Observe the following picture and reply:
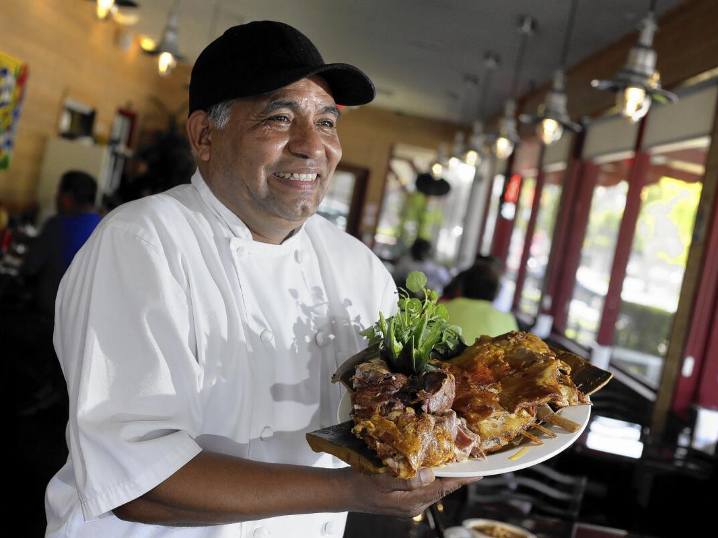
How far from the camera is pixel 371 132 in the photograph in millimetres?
13598

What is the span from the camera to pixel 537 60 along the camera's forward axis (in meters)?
7.53

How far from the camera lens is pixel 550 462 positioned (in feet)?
13.2

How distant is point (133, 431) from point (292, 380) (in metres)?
0.34

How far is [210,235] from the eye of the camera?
1314 millimetres

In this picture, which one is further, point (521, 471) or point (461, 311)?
point (461, 311)

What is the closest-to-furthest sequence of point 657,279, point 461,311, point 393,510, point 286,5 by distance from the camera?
1. point 393,510
2. point 461,311
3. point 657,279
4. point 286,5

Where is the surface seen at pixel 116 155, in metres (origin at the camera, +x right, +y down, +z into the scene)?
(-3.39, -1.58, 10.35)

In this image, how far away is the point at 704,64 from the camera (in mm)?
4840

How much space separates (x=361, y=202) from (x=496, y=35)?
7031 mm

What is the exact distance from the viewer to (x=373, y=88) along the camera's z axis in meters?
1.50

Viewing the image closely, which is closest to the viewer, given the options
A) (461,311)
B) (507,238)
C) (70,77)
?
(461,311)

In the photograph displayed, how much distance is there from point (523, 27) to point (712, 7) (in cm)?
171

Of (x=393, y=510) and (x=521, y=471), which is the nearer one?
(x=393, y=510)

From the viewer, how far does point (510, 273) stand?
983cm

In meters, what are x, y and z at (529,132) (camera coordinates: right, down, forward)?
(2.22, -1.78, 9.72)

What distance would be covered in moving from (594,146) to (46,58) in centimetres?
561

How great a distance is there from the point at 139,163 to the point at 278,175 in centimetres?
1062

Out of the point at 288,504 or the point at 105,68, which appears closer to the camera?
the point at 288,504

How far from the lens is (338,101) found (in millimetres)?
1480

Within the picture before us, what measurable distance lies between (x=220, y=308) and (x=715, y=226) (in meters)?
3.90

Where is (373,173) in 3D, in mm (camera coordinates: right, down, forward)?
(258, -1758, 13653)

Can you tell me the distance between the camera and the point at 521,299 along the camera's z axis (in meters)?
9.15
